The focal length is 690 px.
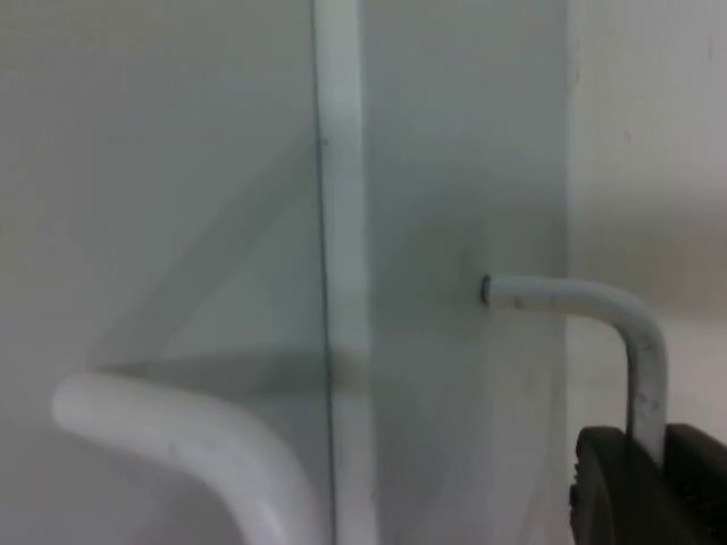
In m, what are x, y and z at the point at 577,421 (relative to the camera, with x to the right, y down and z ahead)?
(0.053, 0.035, 0.178)

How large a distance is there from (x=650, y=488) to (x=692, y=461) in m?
0.017

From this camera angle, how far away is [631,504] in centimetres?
9.0

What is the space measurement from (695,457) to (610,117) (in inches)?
3.29

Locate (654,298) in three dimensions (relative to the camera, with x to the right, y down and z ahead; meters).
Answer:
(0.064, 0.003, 0.158)

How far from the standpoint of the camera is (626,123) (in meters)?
0.157

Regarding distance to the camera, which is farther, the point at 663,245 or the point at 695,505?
the point at 663,245

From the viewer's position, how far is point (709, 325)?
151 mm

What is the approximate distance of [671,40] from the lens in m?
0.149

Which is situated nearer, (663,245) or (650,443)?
(650,443)

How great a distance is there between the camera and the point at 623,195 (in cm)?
16.1

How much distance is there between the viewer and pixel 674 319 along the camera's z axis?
0.156 m

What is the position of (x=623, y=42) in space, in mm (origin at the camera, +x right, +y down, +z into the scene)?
(56, -53, 155)

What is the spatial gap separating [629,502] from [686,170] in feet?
0.285

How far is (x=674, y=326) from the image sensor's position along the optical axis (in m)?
0.156

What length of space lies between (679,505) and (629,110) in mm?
96

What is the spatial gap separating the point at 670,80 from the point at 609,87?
1.3 centimetres

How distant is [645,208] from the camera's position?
0.157 meters

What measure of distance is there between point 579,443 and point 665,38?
0.090m

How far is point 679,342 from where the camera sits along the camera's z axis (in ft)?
0.510
